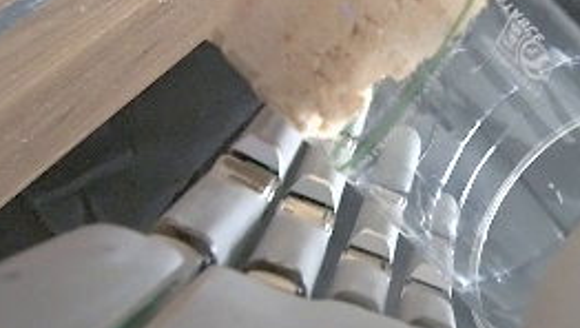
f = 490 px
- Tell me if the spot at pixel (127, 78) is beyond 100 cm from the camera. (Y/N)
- N.
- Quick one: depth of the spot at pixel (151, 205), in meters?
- Approximately 0.55 m.
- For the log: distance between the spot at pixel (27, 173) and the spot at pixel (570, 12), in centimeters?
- They're about 67 cm apart.
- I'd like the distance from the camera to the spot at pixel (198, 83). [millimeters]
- Roughly 566 mm.
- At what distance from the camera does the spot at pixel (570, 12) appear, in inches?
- Close to 25 in.
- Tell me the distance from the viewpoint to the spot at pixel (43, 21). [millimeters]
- Close to 309 mm.
